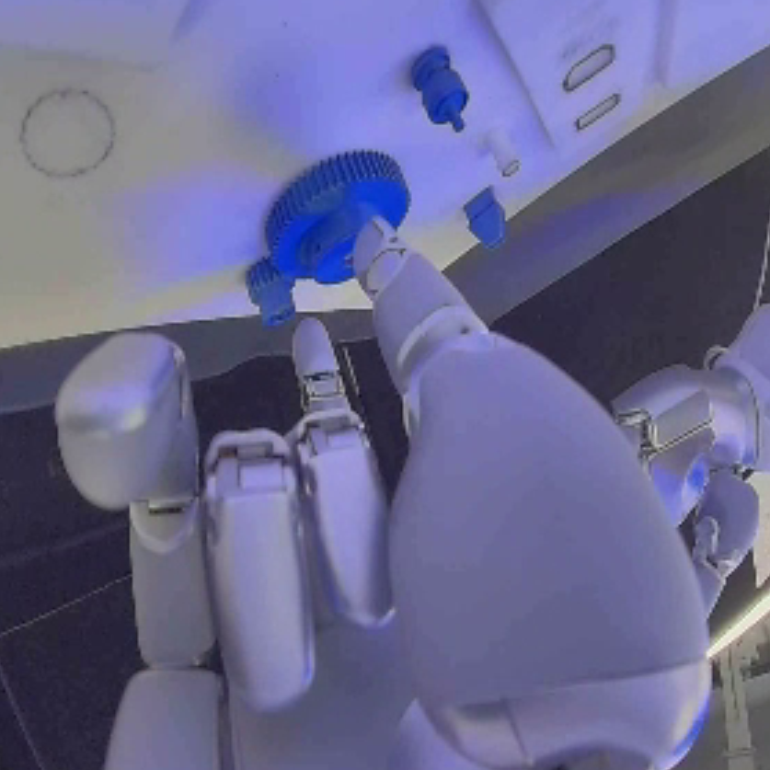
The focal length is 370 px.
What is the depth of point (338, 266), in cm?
15.1
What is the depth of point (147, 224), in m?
0.099
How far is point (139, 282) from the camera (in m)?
0.120
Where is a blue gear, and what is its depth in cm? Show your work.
Pixel: (316, 224)
Edge pixels: (281, 272), (389, 158)
Size in the image = sqrt((389 - 281)**2 + (272 - 158)**2) = 157 px
Actual size ~ 5.8 cm
Depth = focal length * actual size / size in the image = 370 * 5.8 / 157 = 13.7 cm
